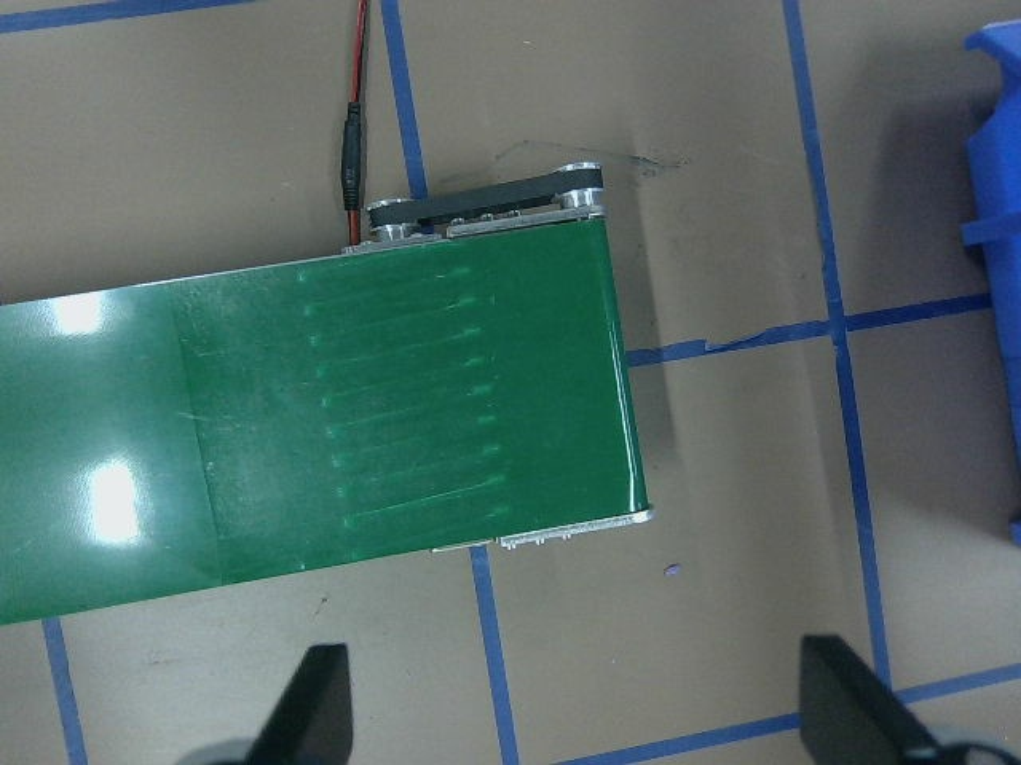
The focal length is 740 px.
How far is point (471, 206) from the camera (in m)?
0.373
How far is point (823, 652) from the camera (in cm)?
13.6
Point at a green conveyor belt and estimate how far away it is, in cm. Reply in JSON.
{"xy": [240, 426], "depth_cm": 35.7}
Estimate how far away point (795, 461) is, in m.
0.452
